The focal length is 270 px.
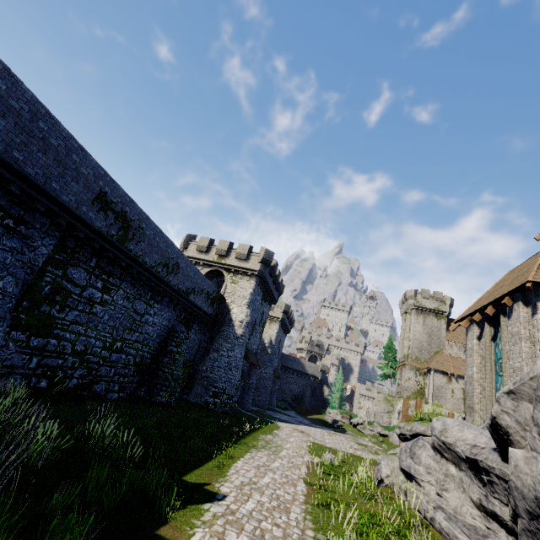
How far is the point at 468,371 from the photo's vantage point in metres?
14.8

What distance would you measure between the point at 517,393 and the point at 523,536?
134 inches

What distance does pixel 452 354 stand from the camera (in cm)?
4759

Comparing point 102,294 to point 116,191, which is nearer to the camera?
point 116,191

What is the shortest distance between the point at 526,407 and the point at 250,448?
39.9 ft

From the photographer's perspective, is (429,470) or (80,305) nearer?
(429,470)

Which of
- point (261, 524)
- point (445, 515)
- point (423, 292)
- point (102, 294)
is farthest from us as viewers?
point (423, 292)

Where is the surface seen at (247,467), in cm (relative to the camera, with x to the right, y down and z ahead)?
(-93, 819, 1117)

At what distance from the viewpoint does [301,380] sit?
6081cm

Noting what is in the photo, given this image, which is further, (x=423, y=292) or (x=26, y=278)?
(x=423, y=292)

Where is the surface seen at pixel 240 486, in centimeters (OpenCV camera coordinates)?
(-101, 731, 912)

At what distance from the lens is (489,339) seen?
13844 millimetres

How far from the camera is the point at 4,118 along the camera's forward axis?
29.2 ft

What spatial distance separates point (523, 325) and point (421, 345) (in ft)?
141

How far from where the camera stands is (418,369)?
1868 inches

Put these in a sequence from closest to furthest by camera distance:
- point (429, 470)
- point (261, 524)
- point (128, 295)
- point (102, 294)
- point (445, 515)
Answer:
point (261, 524) < point (445, 515) < point (429, 470) < point (102, 294) < point (128, 295)

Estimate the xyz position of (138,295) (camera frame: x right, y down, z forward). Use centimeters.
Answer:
(-833, 163, 1714)

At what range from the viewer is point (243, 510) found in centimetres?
754

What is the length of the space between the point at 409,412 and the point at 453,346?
48.6 ft

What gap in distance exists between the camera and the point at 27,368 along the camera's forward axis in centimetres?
1156

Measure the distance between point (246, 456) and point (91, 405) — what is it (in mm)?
8123

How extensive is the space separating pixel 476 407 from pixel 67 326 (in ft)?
67.1

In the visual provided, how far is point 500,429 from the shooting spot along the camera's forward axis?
7.75m
